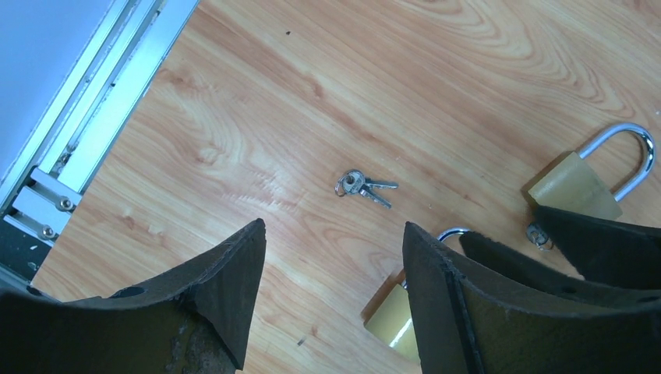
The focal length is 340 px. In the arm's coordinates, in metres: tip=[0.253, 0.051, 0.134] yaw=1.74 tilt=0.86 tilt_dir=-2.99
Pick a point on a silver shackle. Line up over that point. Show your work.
Silver shackle: pixel (625, 126)
Spot straight below the gripper: (330, 207)
Offset right in the image: about 0.242 m
Offset up in the image: about 0.069 m
Image right, in the arm's axes = (cos(yaw), sin(yaw)) = (cos(1.74), sin(1.74)) = (-0.168, 0.986)
Image up, in the arm's axes = (-sin(yaw), cos(yaw)) = (-0.986, -0.168)
Move = offset right * image right + offset up * image up = 0.242 * (-0.168, 0.986) + 0.069 * (-0.986, -0.168) = (-0.109, 0.227) m
New position = tip + move = (0.253, 0.051) + (-0.109, 0.227) = (0.144, 0.278) m
Distance to move = sqrt((-0.109)^2 + 0.227^2) = 0.252 m
Already lined up (within 0.02 m)? 0.252 >= 0.02, so no
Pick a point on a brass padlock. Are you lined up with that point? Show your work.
Brass padlock: pixel (567, 188)
Spot straight below the gripper: (330, 207)
Offset right in the image: about 0.188 m
Offset up in the image: about 0.018 m
Image right, in the arm's axes = (cos(yaw), sin(yaw)) = (cos(1.74), sin(1.74)) = (-0.168, 0.986)
Image up, in the arm's axes = (-sin(yaw), cos(yaw)) = (-0.986, -0.168)
Move = offset right * image right + offset up * image up = 0.188 * (-0.168, 0.986) + 0.018 * (-0.986, -0.168) = (-0.049, 0.182) m
New position = tip + move = (0.253, 0.051) + (-0.049, 0.182) = (0.204, 0.233) m
Distance to move = sqrt((-0.049)^2 + 0.182^2) = 0.188 m
Lined up (within 0.02 m)? 0.188 >= 0.02, so no
